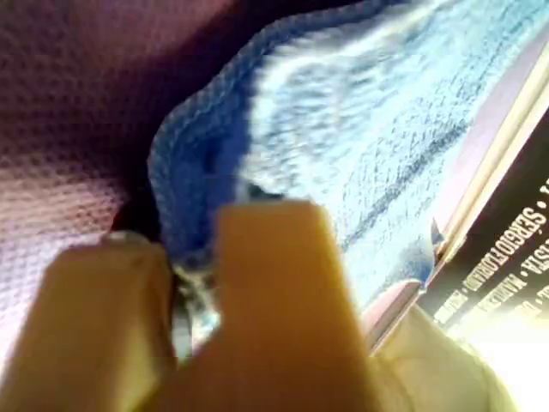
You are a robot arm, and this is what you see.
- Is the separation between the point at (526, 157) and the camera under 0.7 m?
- yes
